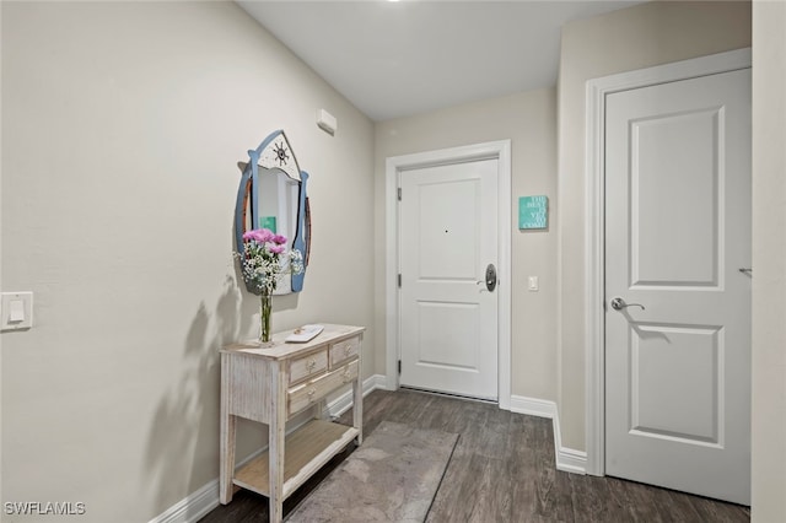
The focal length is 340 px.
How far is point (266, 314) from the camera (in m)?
1.67
